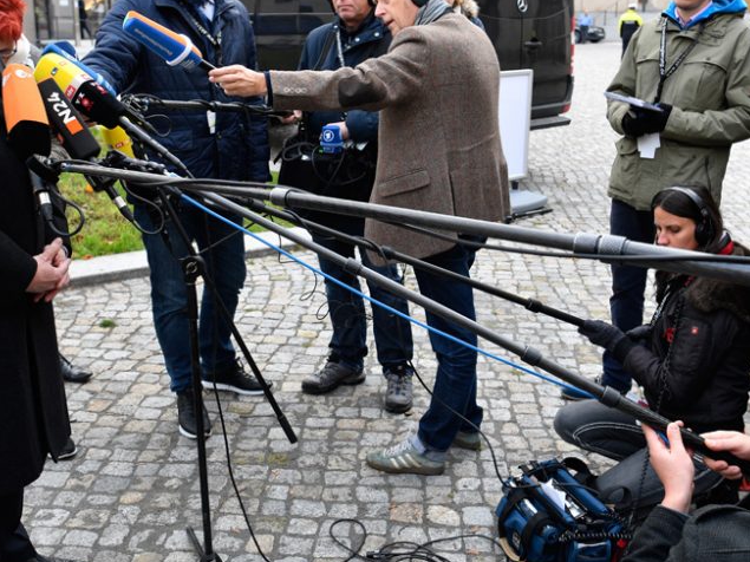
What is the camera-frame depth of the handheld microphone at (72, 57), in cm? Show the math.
Edges: (43, 49), (118, 93)
True size across the view ≈ 27.7 cm
Apparent size = √((118 - 43)² + (93 - 49)²) = 87 px
Focal length ≈ 880 px
Depth = focal length · true size / apparent size = 880 · 27.7 / 87 = 280.2 cm
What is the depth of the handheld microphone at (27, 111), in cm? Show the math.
Edges: (11, 64), (35, 155)
True size across the view ≈ 25.3 cm
Apparent size = √((35 - 11)² + (155 - 64)²) = 94 px
Depth = focal length · true size / apparent size = 880 · 25.3 / 94 = 236.9 cm
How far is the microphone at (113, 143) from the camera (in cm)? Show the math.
Edges: (93, 128), (132, 145)
True size across the view ≈ 13.6 cm
Apparent size = √((132 - 93)² + (145 - 128)²) = 43 px
Depth = focal length · true size / apparent size = 880 · 13.6 / 43 = 278.3 cm
